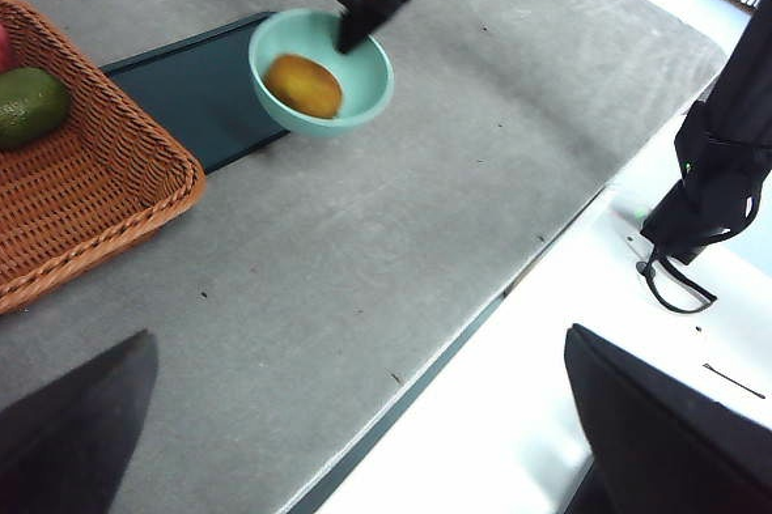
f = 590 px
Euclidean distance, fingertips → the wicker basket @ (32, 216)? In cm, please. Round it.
Measured from the fingertips, the wicker basket @ (32, 216) is 42 cm away.
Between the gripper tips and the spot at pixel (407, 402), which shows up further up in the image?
In the image, the gripper tips appear further up.
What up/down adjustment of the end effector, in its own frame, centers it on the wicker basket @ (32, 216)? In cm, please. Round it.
The gripper's vertical error to the wicker basket @ (32, 216), expressed in its own frame, is 10 cm down.
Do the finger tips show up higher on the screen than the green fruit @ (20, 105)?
No.
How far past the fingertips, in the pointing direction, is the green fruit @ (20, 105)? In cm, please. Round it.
Along the gripper's pointing direction, the green fruit @ (20, 105) lies ahead of the fingertips by 35 cm.
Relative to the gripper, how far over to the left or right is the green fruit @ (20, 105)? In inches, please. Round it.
Lining my fingers up with the green fruit @ (20, 105) takes a sideways move of 10 in to the left.
